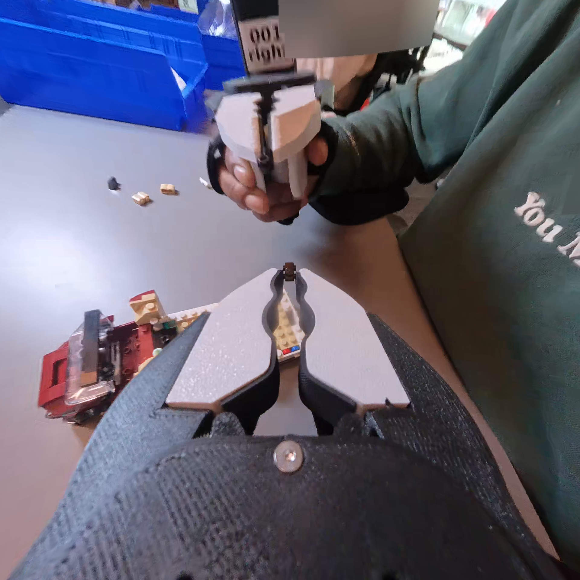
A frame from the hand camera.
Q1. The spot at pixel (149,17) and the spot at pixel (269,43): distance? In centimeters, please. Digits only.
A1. 45.8

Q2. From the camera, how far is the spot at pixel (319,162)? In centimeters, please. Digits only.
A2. 17.0

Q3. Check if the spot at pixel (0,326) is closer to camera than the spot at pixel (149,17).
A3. Yep

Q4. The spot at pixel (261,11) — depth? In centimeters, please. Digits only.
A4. 17.4

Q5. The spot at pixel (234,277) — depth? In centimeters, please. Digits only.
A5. 26.2

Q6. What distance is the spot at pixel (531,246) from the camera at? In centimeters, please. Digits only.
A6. 19.1

